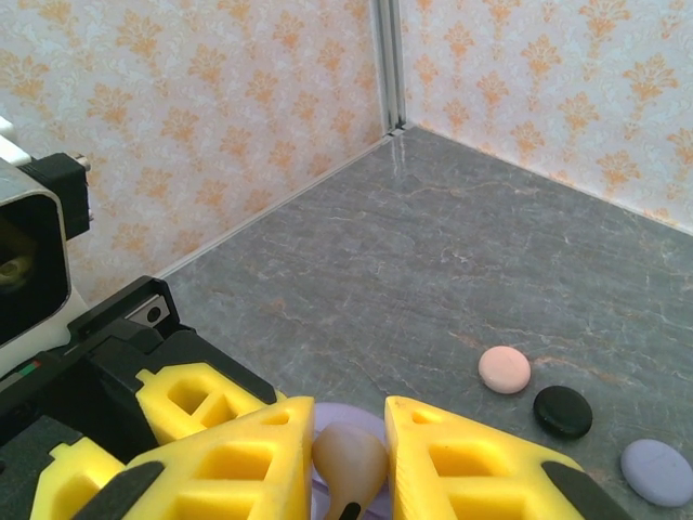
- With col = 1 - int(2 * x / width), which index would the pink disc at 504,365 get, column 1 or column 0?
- column 0
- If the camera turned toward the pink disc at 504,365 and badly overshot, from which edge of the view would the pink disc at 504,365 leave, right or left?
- left
